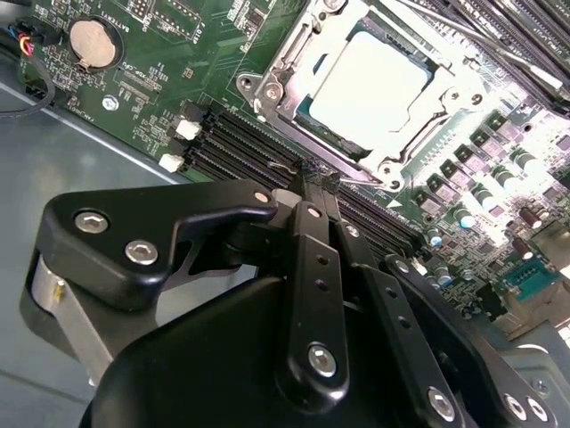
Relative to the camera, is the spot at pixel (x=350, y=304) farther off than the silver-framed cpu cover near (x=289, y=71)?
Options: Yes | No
No
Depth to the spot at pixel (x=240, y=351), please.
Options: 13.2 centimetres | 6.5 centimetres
6.5 centimetres
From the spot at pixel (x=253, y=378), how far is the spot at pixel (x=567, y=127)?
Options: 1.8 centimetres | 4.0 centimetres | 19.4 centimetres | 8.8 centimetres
19.4 centimetres
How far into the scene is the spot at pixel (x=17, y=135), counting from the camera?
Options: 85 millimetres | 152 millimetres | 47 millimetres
152 millimetres
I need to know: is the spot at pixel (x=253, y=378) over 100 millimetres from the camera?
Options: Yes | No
No
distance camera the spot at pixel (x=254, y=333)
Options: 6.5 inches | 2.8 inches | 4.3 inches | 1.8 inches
2.8 inches
